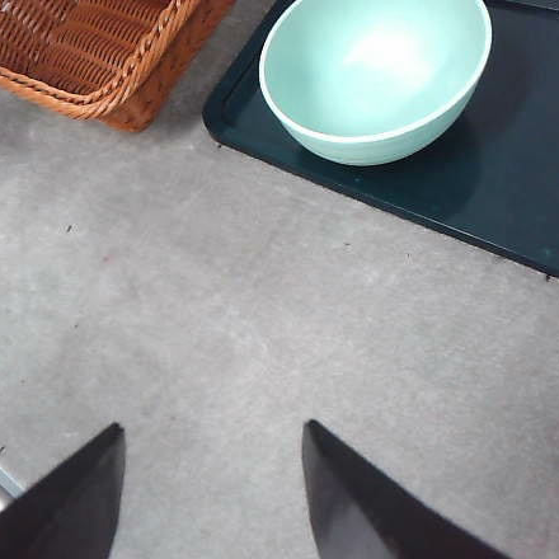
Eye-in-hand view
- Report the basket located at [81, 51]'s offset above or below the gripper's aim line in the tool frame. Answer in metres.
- up: 0.094 m
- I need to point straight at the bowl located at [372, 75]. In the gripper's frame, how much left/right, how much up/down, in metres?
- right: 0.102 m / up: 0.075 m
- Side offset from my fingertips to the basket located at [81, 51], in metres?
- left: 0.103 m
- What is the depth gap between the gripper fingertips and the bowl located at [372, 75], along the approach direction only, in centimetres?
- 28.5 cm
